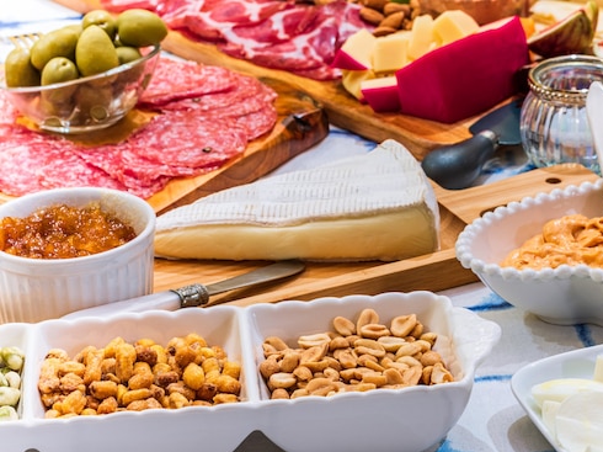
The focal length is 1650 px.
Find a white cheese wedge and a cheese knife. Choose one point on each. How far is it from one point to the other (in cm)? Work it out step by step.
White cheese wedge: pixel (313, 214), depth: about 91.9 cm
Cheese knife: pixel (195, 292), depth: about 86.7 cm
Difference across the image: about 7.3 cm
Depth difference = 91.9 - 86.7 = 5.2 cm
Total distance = sqrt(difference across the image^2 + depth difference^2) = sqrt(7.3^2 + 5.2^2) = 9.0 cm
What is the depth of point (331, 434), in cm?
75.5
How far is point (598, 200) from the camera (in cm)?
91.9
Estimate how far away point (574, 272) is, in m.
0.822
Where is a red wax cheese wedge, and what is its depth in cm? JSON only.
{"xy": [464, 74], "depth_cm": 109.9}
